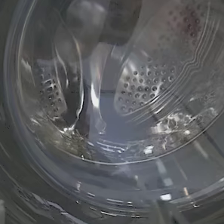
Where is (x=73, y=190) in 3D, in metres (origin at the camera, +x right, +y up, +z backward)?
(-0.042, -0.086, -0.389)

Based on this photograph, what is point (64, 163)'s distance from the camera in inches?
15.11

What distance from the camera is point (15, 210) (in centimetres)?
35.9

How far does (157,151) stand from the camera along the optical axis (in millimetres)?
419

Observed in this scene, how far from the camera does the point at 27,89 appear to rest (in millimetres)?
344

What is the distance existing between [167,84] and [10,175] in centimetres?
18.7

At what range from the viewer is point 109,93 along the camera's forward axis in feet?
1.259

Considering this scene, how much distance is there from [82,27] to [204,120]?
0.173 meters

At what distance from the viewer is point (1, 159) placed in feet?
1.128

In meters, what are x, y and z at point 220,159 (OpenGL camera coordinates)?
(0.123, -0.055, -0.426)

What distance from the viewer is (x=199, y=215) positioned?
0.418m

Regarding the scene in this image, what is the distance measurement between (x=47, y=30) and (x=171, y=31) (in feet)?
0.394

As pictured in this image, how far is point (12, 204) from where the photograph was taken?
356 mm

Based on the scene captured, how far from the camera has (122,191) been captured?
0.411 m

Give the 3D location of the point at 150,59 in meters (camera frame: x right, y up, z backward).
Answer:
(0.037, 0.051, -0.379)
